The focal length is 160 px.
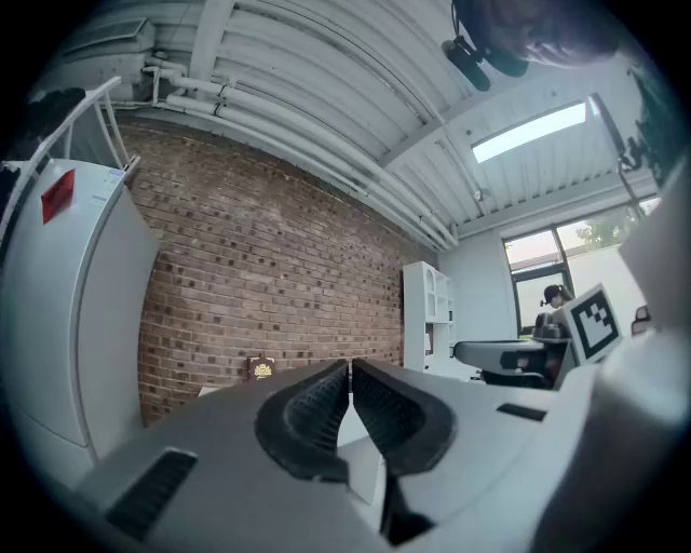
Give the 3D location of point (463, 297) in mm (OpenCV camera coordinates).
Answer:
(1867, 346, 2264)

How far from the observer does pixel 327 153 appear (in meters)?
1.21

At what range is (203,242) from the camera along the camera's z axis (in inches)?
31.70

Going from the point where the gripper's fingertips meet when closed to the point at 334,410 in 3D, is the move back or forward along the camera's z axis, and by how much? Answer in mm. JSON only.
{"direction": "back", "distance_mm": 27}

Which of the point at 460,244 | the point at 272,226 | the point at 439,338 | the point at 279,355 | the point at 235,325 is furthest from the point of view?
the point at 460,244

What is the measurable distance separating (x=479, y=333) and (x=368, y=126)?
2.99 metres

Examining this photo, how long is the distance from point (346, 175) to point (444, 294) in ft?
6.09

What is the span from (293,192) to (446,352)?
97.66 inches

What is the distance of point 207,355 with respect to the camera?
703 mm

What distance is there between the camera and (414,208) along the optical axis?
1938 millimetres

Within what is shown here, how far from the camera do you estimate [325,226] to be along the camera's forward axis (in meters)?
1.40

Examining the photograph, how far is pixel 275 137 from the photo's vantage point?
100.8 centimetres

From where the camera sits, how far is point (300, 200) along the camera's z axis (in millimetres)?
1301

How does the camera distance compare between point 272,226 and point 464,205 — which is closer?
point 272,226

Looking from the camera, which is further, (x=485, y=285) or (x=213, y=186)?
(x=485, y=285)

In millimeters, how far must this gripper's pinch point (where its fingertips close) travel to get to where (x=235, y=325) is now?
1022

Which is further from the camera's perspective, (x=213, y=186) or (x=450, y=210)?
(x=450, y=210)

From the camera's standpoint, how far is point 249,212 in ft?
3.35

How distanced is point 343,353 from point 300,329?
1.383 ft

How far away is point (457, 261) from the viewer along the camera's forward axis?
2.47 metres

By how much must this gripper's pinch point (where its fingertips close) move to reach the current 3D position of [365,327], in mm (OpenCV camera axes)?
(162, 418, 1320)

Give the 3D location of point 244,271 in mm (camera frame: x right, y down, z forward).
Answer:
(-651, -27, 939)

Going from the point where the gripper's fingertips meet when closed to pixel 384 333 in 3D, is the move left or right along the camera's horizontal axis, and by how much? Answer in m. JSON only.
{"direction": "right", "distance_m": 0.376}

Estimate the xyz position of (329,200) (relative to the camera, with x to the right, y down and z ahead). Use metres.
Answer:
(-0.165, -0.742, 1.506)

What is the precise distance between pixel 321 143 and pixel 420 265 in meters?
1.56

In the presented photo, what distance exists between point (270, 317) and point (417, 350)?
1404mm

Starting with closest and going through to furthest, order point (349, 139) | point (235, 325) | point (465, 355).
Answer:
point (465, 355), point (235, 325), point (349, 139)
